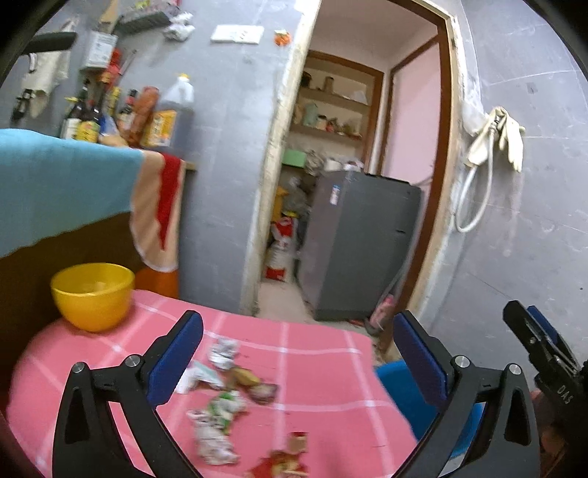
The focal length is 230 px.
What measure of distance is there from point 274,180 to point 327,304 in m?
0.786

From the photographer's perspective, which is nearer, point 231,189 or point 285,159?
point 231,189

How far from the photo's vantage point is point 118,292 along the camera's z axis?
0.693 feet

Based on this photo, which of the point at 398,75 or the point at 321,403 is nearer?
the point at 321,403

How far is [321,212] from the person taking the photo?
4.324 ft

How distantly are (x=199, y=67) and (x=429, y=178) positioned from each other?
122.3 centimetres

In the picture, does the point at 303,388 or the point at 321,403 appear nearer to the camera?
the point at 321,403

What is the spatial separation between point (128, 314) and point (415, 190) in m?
1.319

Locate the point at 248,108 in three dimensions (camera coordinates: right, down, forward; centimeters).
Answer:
(-14.0, -42.0, 57.9)

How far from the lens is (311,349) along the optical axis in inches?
12.05

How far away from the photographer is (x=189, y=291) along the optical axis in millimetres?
717

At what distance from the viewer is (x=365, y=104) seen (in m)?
1.683

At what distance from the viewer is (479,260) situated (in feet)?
2.160

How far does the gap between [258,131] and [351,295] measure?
0.962m

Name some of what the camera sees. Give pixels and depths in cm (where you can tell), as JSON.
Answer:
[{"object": "blue tub", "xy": [397, 382], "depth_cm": 38.4}, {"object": "towel-draped counter", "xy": [66, 191]}, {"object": "yellow bowl", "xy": [92, 294]}, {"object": "pink checked tablecloth", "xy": [323, 371], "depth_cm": 26.3}]

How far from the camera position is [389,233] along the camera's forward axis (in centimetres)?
114.1

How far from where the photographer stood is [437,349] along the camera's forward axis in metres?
0.069

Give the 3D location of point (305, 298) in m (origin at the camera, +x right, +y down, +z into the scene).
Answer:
(0.064, 0.323, 1.405)
